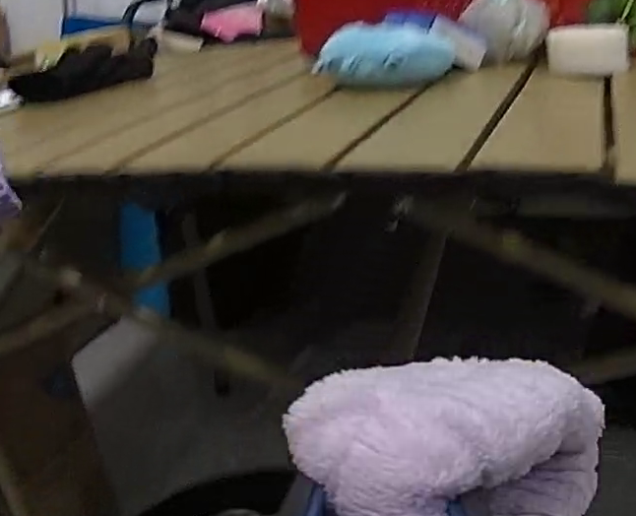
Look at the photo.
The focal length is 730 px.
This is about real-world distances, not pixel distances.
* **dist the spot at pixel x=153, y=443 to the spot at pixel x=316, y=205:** 68 centimetres
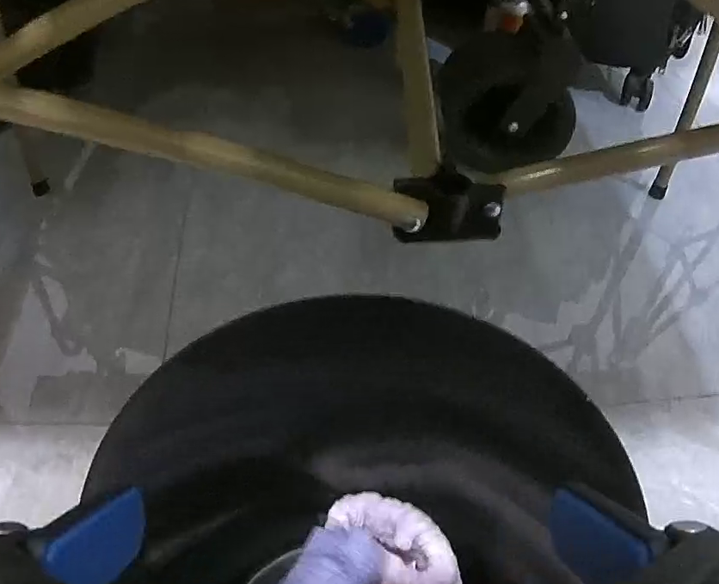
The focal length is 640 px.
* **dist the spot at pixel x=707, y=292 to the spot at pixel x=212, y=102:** 73 centimetres
